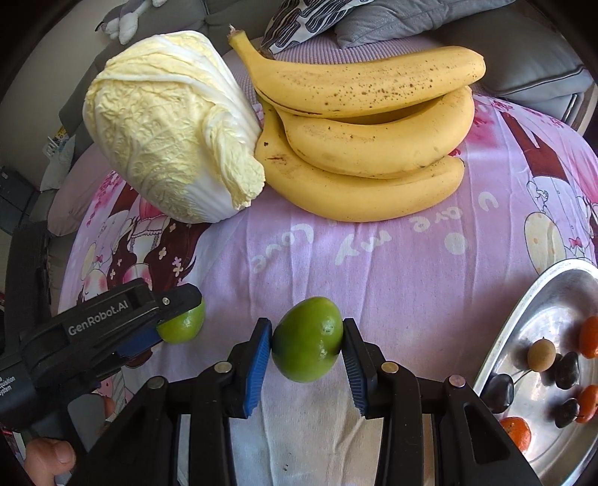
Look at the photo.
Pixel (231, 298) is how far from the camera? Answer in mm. ~181 mm
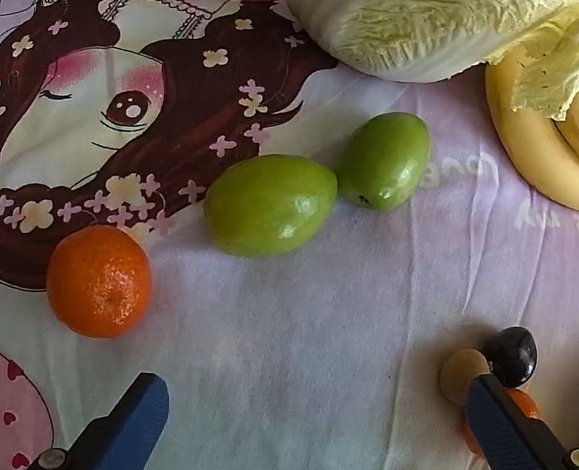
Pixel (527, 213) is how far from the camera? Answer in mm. ~201 mm
